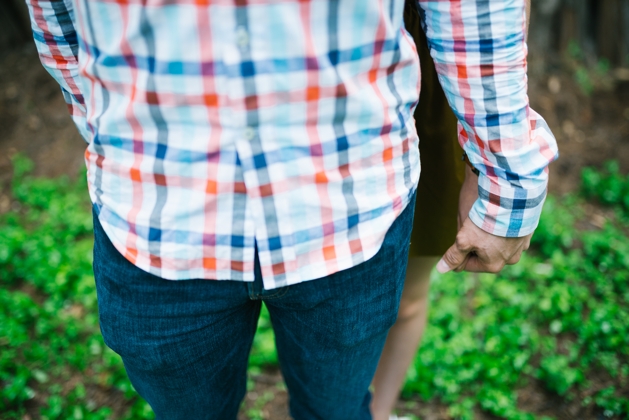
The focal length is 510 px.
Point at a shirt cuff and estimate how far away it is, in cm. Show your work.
Location: (507, 208)
Edges: (472, 207), (541, 210)
Size in the image = sqrt((541 - 472)^2 + (210 - 207)^2) = 69 px
Real size ≈ 9.5 cm
Distance = focal length * real size / size in the image = 510 * 9.5 / 69 = 70.2 cm
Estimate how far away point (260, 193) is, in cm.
58.0
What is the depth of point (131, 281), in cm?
63.3
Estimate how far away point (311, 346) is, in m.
0.725
